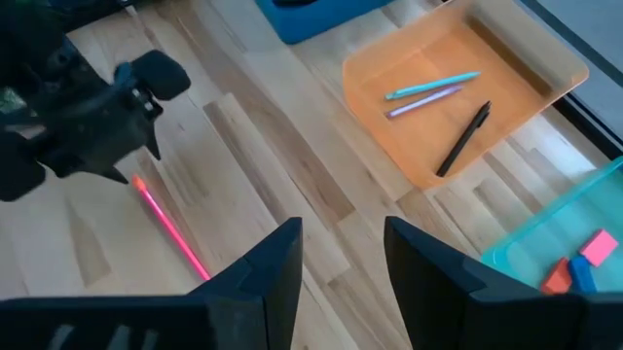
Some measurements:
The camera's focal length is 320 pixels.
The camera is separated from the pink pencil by 38.7 cm.
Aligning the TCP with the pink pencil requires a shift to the left.
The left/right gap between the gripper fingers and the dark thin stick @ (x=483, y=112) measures 21.3 cm right.
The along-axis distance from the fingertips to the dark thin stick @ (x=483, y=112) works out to 33.6 cm.
